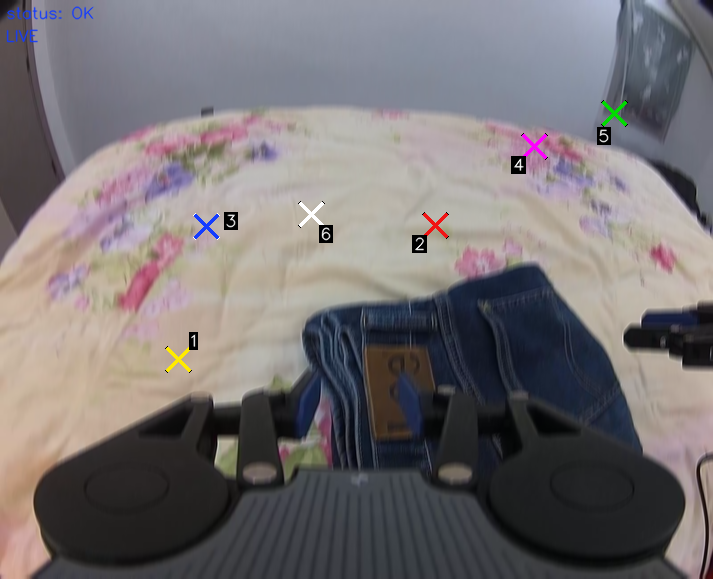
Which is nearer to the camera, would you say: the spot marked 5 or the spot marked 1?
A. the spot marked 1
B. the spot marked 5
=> A
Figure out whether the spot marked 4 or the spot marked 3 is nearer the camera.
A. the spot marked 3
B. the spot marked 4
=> A
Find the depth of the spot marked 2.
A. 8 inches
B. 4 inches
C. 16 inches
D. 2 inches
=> C
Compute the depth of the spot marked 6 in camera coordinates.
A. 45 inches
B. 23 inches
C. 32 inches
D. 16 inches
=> D
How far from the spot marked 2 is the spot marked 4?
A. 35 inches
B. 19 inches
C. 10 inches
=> B
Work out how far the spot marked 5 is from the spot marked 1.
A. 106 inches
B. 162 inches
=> A
